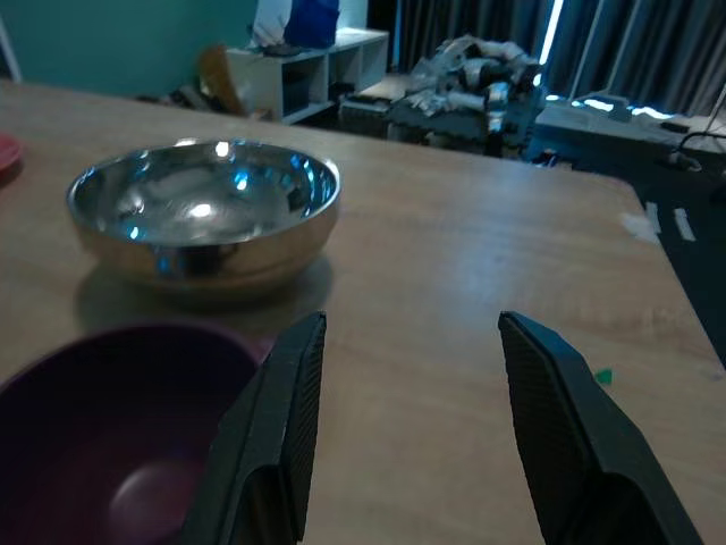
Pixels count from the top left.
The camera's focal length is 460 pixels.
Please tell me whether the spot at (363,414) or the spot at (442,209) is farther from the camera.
Farther: the spot at (442,209)

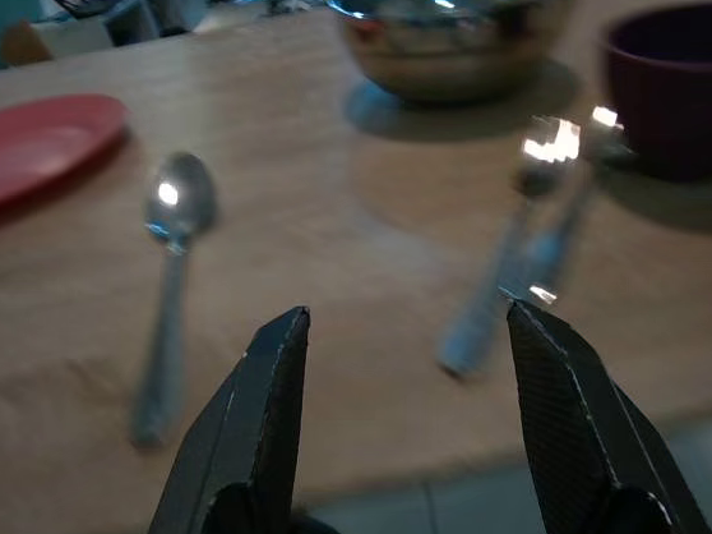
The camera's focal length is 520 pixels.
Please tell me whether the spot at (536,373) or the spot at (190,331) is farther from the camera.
Farther: the spot at (190,331)

